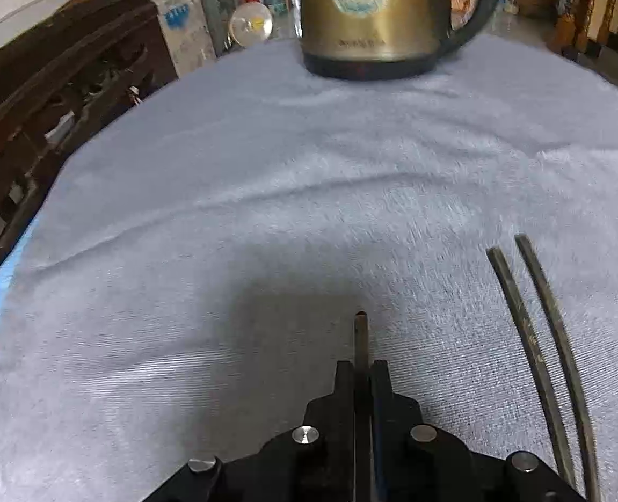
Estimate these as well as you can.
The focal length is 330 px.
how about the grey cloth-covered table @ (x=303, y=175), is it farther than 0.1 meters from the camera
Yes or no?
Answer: yes
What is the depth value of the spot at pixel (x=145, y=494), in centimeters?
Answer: 11.2
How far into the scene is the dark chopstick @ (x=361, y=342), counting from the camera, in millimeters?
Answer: 137
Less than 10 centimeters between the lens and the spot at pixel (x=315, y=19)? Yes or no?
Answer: no
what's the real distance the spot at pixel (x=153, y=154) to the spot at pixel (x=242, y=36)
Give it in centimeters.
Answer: 226.7
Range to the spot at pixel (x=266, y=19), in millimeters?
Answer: 1950
